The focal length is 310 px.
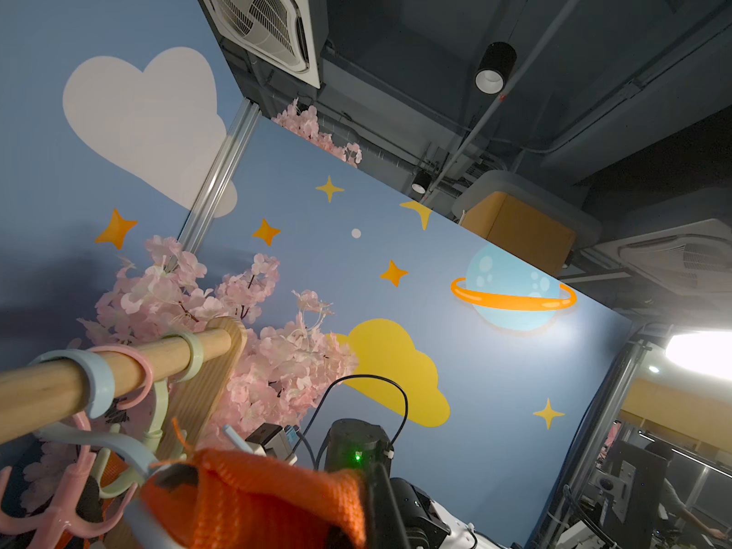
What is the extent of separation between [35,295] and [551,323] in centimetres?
94.4

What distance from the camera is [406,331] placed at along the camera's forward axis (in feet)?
2.334

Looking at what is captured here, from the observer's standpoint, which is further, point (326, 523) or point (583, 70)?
point (583, 70)

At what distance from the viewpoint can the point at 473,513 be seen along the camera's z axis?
717mm

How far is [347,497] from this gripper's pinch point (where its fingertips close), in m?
0.013

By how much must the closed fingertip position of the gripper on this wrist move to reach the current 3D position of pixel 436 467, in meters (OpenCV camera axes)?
(0.168, 0.377, 0.620)

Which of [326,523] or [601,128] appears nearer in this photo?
[326,523]

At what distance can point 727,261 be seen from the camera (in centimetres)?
214.6

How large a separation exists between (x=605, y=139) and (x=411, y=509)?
2.824 m

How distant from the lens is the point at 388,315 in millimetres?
709

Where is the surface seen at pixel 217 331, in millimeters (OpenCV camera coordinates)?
(-159, 58, 324)

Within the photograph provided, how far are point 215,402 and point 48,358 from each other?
0.680 feet

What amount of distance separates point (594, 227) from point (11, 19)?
10.680 ft

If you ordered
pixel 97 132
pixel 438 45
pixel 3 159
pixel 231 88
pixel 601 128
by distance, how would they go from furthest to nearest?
1. pixel 438 45
2. pixel 601 128
3. pixel 231 88
4. pixel 97 132
5. pixel 3 159

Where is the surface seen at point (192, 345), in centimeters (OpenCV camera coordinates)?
(-15.0, 5.8, 26.1)

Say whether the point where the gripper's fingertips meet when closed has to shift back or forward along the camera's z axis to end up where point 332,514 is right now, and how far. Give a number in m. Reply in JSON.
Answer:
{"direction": "back", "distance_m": 0.017}

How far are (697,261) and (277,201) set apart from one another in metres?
3.066

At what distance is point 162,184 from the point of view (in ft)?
1.771

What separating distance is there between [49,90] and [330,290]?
49.6cm

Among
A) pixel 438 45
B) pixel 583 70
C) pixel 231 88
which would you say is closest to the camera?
pixel 231 88

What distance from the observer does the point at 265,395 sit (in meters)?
0.430

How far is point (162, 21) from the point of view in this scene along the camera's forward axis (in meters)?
0.420

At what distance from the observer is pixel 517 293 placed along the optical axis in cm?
73.3

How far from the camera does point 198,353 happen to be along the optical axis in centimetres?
26.5

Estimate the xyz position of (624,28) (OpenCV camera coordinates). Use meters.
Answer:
(1.618, -1.439, 2.037)

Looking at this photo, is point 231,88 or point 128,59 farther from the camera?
point 231,88

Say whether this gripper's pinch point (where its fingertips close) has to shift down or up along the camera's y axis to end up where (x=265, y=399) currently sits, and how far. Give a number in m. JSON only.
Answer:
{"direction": "down", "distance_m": 0.112}
